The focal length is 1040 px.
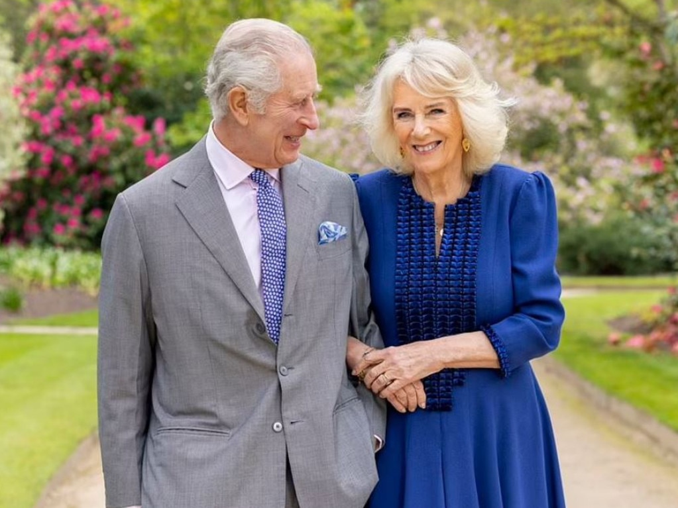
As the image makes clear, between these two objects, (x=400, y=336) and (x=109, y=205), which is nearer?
(x=400, y=336)

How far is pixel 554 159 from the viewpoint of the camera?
54.4ft

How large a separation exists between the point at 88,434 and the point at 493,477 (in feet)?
14.4

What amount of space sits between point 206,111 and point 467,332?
524 inches

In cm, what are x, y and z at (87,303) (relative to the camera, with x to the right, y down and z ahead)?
(-338, 67, 1397)

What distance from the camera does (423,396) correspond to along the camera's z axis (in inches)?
118

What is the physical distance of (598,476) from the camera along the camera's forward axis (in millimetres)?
6148

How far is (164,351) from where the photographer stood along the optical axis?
278 centimetres

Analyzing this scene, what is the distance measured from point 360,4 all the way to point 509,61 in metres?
13.4

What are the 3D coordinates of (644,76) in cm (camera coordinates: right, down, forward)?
(337, -196, 1146)

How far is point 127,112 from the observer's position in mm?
18922

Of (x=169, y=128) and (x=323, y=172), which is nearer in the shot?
(x=323, y=172)

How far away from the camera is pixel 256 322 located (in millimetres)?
2732

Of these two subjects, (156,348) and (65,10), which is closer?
(156,348)

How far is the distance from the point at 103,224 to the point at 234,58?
48.8 ft

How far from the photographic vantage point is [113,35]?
61.0 feet

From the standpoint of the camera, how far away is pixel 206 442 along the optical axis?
2732 mm

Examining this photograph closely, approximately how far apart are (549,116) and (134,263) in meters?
14.6

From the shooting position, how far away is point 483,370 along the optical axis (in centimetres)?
301

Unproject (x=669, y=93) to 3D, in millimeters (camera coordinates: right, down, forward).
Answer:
(3316, -1615, 10414)

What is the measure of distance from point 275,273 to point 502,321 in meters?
0.67
